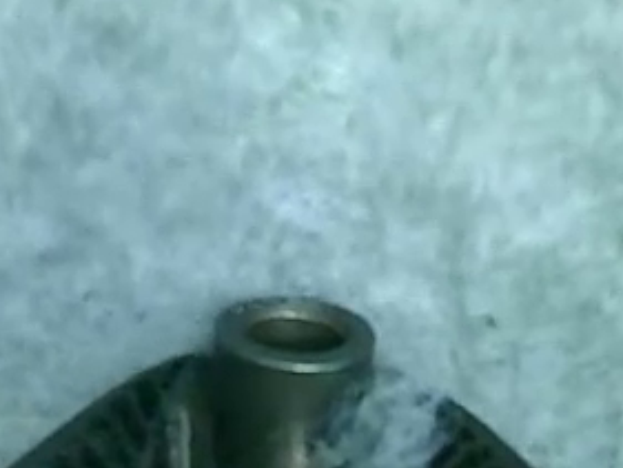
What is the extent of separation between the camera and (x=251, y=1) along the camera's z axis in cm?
10.3

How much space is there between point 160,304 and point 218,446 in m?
0.02

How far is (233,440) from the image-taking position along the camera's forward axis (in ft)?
0.35

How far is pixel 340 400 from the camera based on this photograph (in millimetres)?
103

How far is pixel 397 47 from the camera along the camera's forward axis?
105 mm

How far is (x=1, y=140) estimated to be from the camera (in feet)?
0.36

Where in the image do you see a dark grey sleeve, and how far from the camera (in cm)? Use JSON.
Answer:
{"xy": [284, 460], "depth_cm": 10.4}

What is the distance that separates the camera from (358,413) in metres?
0.11

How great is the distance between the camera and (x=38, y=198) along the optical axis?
11.1cm

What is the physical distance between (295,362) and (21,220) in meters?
0.04

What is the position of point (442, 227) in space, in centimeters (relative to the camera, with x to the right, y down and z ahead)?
(1.5, -0.1, 11.2)

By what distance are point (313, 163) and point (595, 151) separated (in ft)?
0.10

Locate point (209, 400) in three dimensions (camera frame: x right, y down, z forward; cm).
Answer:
(-1.1, 1.8, 10.9)

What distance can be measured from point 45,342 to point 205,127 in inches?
1.30

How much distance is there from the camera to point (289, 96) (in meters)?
0.11
